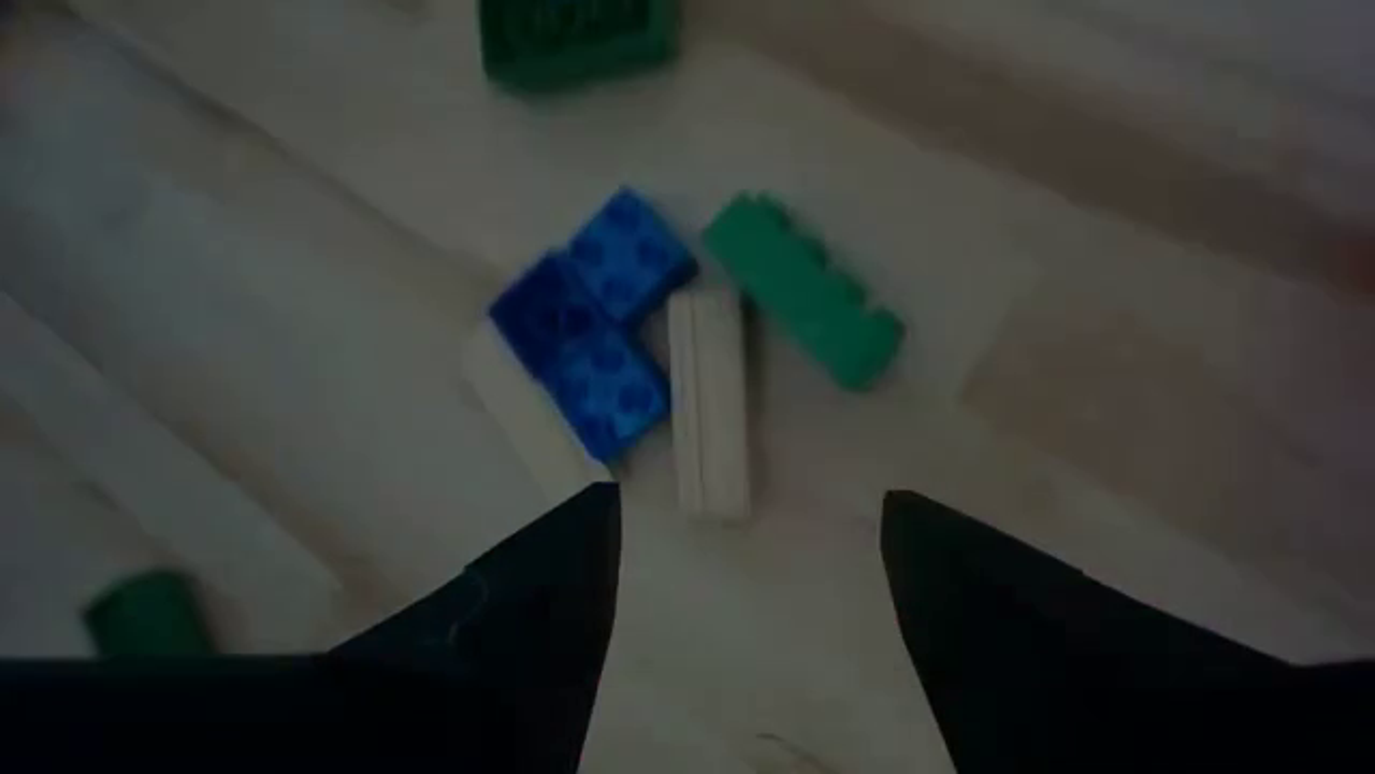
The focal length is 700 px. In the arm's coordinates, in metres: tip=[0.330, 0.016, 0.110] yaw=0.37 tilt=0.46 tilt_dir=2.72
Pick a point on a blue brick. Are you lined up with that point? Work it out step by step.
Blue brick: pixel (591, 323)
Where the gripper would land: (853, 435)
Offset right in the image ≈ -0.082 m
Offset up in the image ≈ 0.036 m
Image right, in the arm's axes = (cos(yaw), sin(yaw)) = (cos(0.37), sin(0.37)) = (0.932, 0.362)
Image up, in the arm's axes = (-sin(yaw), cos(yaw)) = (-0.362, 0.932)
Move = offset right × image right + offset up × image up = -0.082 × (0.932, 0.362) + 0.036 × (-0.362, 0.932) = (-0.089, 0.004) m
Goal = tip + move = (0.330, 0.016) + (-0.089, 0.004) = (0.241, 0.020) m
Distance to move = √((-0.089)² + 0.004²) = 0.089 m
Lined up (within 0.02 m)? 0.089 ≥ 0.02, so no
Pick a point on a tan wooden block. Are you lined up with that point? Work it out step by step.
Tan wooden block: pixel (710, 405)
Where the gripper would land: (853, 435)
Offset right in the image ≈ -0.044 m
Offset up in the image ≈ 0.010 m
Image right, in the arm's axes = (cos(yaw), sin(yaw)) = (cos(0.37), sin(0.37)) = (0.932, 0.362)
Image up, in the arm's axes = (-sin(yaw), cos(yaw)) = (-0.362, 0.932)
Move = offset right × image right + offset up × image up = -0.044 × (0.932, 0.362) + 0.010 × (-0.362, 0.932) = (-0.045, -0.007) m
Goal = tip + move = (0.330, 0.016) + (-0.045, -0.007) = (0.285, 0.009) m
Distance to move = √((-0.045)² + (-0.007)²) = 0.046 m
Lined up (within 0.02 m)? 0.046 ≥ 0.02, so no
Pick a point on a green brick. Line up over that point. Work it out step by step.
Green brick: pixel (800, 293)
Where the gripper would land: (853, 435)
Offset right in the image ≈ -0.012 m
Offset up in the image ≈ 0.043 m
Image right, in the arm's axes = (cos(yaw), sin(yaw)) = (cos(0.37), sin(0.37)) = (0.932, 0.362)
Image up, in the arm's axes = (-sin(yaw), cos(yaw)) = (-0.362, 0.932)
Move = offset right × image right + offset up × image up = -0.012 × (0.932, 0.362) + 0.043 × (-0.362, 0.932) = (-0.027, 0.036) m
Goal = tip + move = (0.330, 0.016) + (-0.027, 0.036) = (0.303, 0.052) m
Distance to move = √((-0.027)² + 0.036²) = 0.045 m
Lined up before moving (within 0.02 m)? 0.045 ≥ 0.02, so no
